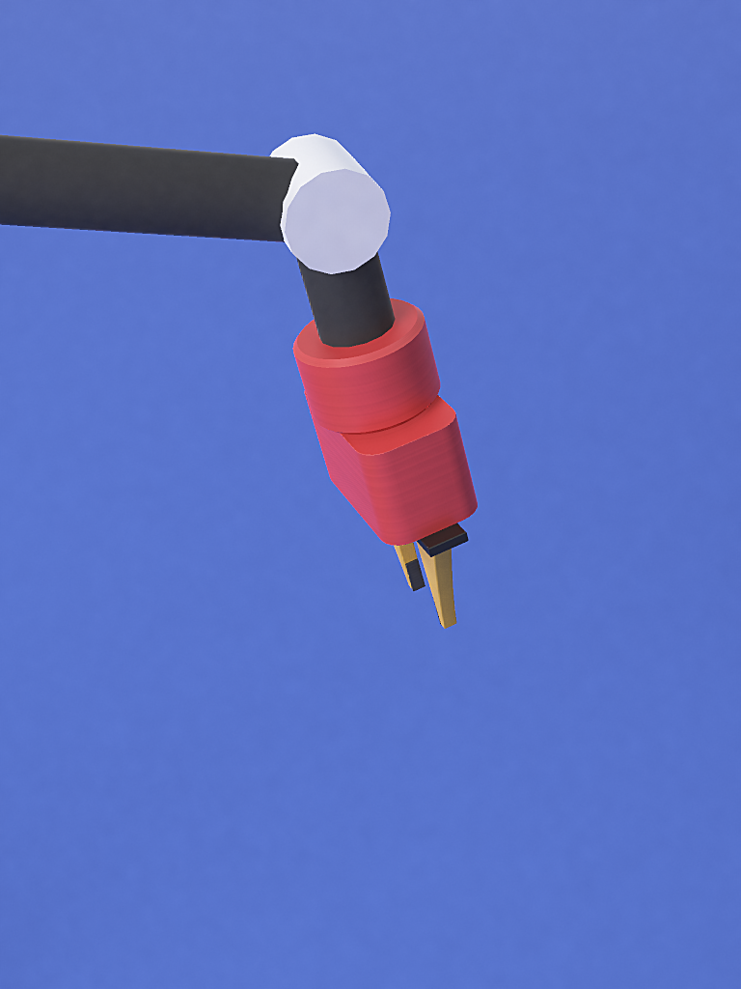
[request] I'm wondering how far the surface at column 318, row 314 is from the surface at column 188, row 642.
[reply] 0.73 meters
[request] Estimate the true distance between the surface at column 404, row 794 and the surface at column 371, row 290.
[reply] 0.60 meters
[request] what is distance of the surface at column 371, row 290 to the camera
[reply] 0.77 meters
